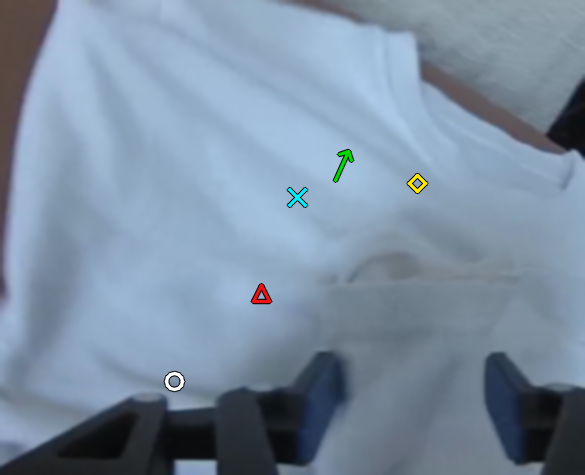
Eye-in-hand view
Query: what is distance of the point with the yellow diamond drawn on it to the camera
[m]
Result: 0.251
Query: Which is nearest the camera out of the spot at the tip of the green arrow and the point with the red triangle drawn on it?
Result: point with the red triangle drawn on it
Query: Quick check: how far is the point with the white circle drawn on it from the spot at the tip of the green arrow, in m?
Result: 0.130
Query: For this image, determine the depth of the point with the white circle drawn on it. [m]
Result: 0.155
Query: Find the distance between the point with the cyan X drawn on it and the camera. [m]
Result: 0.204
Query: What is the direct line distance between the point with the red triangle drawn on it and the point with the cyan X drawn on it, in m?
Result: 0.044
